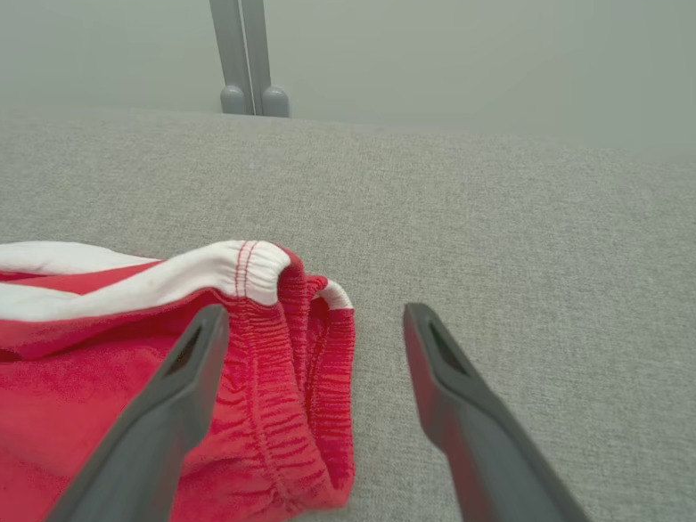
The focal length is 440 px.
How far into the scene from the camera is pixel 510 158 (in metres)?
0.338

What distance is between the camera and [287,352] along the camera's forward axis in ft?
0.485

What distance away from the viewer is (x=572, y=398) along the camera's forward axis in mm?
197

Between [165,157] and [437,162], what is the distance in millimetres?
197

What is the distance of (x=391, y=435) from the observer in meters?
0.179

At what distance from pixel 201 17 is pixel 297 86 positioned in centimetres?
16.4

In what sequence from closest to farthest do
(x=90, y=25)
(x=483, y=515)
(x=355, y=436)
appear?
(x=483, y=515) < (x=355, y=436) < (x=90, y=25)

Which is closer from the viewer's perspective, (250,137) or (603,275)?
(603,275)

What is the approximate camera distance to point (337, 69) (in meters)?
0.654

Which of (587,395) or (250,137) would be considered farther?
(250,137)

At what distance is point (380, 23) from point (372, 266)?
19.09 inches

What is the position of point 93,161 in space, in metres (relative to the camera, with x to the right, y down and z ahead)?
(-0.187, -0.074, 0.304)

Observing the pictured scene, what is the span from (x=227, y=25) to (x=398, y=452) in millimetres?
631

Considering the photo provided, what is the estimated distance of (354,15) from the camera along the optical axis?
1.967 ft

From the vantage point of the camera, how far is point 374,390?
0.192 metres

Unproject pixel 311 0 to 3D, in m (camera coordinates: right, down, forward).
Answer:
(-0.049, -0.344, 0.587)

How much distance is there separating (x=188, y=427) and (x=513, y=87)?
69.4 cm

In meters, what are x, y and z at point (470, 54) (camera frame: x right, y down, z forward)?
(0.165, -0.281, 0.628)

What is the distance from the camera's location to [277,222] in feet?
0.864

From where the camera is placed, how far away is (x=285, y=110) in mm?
699

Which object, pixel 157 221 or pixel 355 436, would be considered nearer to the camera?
pixel 355 436

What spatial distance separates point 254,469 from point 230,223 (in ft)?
0.524

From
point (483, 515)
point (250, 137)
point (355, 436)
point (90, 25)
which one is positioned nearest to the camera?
point (483, 515)
